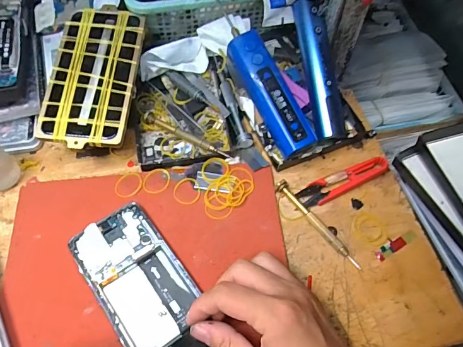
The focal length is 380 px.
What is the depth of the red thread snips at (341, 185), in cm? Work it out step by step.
Edges: (300, 201), (386, 159)
Real span across the line of sight ~ 9.4 cm
Span in the image = sqrt((386 - 300)**2 + (201 - 159)**2) = 96 px
Distance from the camera = focal length * real span / span in the image = 380 * 9.4 / 96 = 37.2 cm
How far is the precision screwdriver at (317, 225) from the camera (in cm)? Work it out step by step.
Edges: (278, 182), (358, 269)
Real span across the line of sight ~ 11.1 cm
Span in the image = sqrt((358 - 278)**2 + (269 - 182)**2) = 118 px
Distance from the camera = focal length * real span / span in the image = 380 * 11.1 / 118 = 35.7 cm
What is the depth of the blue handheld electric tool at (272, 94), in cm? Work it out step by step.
Edges: (235, 35), (303, 151)
Real span across the line of sight ~ 13.5 cm
Span in the image = sqrt((303 - 235)**2 + (151 - 35)**2) = 134 px
Distance from the camera = focal length * real span / span in the image = 380 * 13.5 / 134 = 38.3 cm
